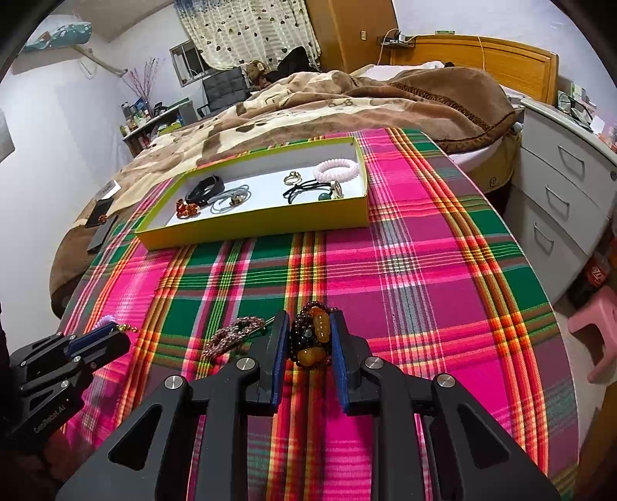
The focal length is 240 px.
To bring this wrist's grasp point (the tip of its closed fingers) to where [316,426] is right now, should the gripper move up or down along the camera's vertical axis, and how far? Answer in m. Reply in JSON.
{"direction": "down", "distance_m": 0.058}

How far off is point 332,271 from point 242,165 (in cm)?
24.0

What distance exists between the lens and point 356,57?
4.499ft

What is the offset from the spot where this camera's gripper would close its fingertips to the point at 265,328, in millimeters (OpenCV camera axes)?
(-29, 11, 25)

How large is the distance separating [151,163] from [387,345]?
1.09 metres

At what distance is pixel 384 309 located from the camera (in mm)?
151

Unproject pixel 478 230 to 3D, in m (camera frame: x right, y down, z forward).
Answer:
(0.157, -0.026, 0.175)

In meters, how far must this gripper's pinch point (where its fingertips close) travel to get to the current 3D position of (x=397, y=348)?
0.06

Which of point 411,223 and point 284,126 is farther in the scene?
point 284,126

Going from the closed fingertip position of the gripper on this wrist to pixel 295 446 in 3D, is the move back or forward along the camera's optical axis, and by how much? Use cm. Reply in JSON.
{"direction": "back", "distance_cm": 2.7}

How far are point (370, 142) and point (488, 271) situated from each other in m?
0.28

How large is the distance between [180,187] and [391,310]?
1.176 ft

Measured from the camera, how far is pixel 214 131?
856 mm

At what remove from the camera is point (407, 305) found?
149 millimetres

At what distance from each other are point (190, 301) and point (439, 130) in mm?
678

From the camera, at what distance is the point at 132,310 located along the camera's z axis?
0.657ft

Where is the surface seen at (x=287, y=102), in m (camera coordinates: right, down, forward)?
(-0.090, -0.732, 0.936)

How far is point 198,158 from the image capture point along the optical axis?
680 millimetres

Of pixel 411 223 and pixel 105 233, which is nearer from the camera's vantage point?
pixel 411 223

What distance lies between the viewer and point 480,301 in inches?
5.27

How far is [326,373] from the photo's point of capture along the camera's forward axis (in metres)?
0.13

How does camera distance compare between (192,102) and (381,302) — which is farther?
(192,102)

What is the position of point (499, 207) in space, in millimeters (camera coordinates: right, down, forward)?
(719, -189, 653)

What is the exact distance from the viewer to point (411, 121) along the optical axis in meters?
0.53

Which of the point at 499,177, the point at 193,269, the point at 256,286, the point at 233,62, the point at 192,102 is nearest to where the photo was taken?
the point at 256,286

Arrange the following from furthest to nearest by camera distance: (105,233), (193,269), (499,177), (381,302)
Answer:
(499,177), (105,233), (193,269), (381,302)

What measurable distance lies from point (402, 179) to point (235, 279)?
212mm
